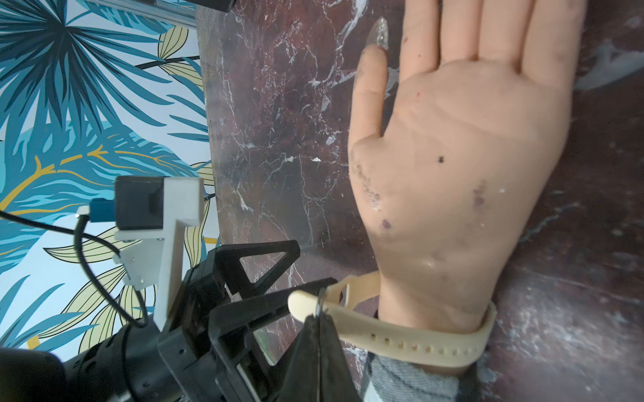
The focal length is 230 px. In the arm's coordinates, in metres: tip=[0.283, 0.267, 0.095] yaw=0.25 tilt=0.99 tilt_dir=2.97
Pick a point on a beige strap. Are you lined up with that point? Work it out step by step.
Beige strap: at (412, 345)
Spot straight below the gripper: (382, 295)
Gap right in the image ≈ 0.024 m
Gap up in the image ≈ -0.007 m
Image right, in the arm's axes = (cos(yaw), sin(yaw)) = (cos(0.25), sin(0.25)) = (0.969, 0.247)
Image up, in the arm's axes = (-sin(yaw), cos(yaw)) = (-0.247, 0.969)
Move = gap right × image right + gap up × image up = 0.024 × (0.969, 0.247) + (-0.007) × (-0.247, 0.969) = (0.025, -0.001) m
Target = tip + move = (0.283, 0.267) + (0.025, -0.001) = (0.308, 0.266) m
Length of the move = √(0.025² + (-0.001)²) = 0.025 m
Lined up (within 0.02 m)? 0.025 ≥ 0.02, so no
